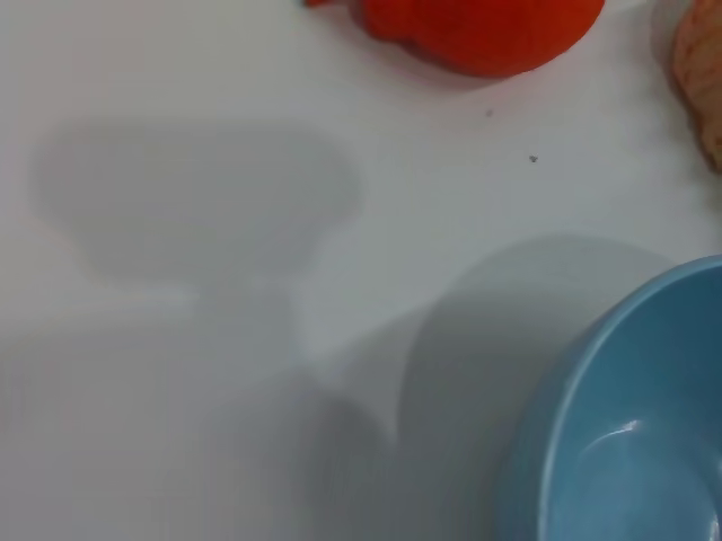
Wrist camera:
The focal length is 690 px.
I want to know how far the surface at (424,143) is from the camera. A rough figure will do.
Approximately 25 cm.
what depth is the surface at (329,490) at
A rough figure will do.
Approximately 21 cm.
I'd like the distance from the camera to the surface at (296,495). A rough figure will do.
Approximately 21 cm.
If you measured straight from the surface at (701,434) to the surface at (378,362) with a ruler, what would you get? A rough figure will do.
Approximately 11 cm.
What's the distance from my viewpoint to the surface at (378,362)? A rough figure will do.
Approximately 23 cm.
